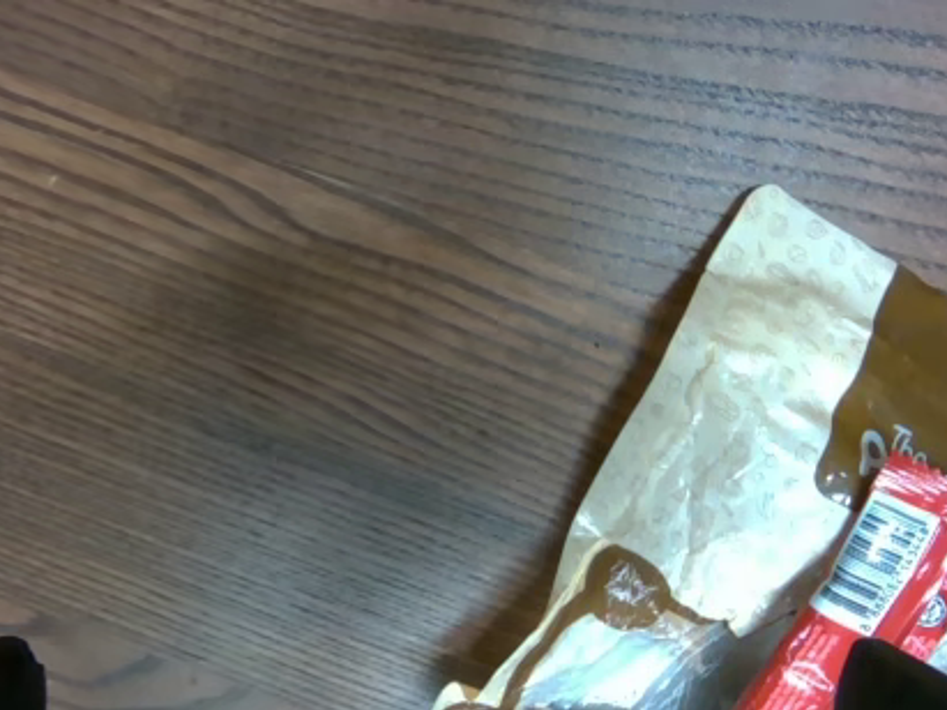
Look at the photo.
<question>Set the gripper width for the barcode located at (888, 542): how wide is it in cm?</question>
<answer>1.6 centimetres</answer>
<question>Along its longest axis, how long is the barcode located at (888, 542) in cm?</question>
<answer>3.2 centimetres</answer>
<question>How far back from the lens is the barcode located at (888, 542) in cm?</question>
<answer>17.2 centimetres</answer>
